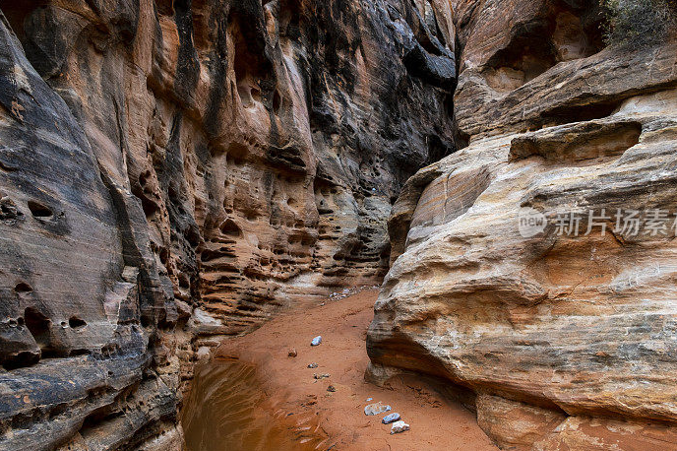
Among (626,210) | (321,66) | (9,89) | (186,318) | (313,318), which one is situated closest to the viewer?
(9,89)

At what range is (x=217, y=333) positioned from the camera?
35.9ft

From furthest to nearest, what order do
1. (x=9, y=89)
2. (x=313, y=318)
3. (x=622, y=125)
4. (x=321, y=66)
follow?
(x=321, y=66) → (x=313, y=318) → (x=622, y=125) → (x=9, y=89)

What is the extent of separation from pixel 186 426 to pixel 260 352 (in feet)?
11.2

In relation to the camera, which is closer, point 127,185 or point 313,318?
point 127,185

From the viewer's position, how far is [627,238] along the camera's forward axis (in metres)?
5.29

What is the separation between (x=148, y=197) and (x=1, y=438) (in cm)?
490

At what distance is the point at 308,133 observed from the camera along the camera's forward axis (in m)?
15.2

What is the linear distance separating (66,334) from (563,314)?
222 inches

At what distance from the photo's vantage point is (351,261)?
53.8 ft

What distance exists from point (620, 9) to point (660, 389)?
8494mm

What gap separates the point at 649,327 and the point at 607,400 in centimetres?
94

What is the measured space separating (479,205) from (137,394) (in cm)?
580

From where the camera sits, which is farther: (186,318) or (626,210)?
(186,318)

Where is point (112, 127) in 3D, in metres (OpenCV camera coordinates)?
(-3.39, -1.47, 6.39)

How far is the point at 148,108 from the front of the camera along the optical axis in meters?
8.07

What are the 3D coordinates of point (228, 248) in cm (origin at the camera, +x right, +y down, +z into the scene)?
(-309, 65, 1201)

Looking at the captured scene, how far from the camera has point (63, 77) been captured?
561 cm

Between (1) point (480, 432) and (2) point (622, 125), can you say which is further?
(2) point (622, 125)

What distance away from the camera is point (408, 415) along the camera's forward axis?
634 cm

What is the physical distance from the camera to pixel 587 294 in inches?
210

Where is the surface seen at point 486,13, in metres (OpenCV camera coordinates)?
(4.98, -7.13, 14.16)

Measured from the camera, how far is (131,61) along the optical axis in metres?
7.55
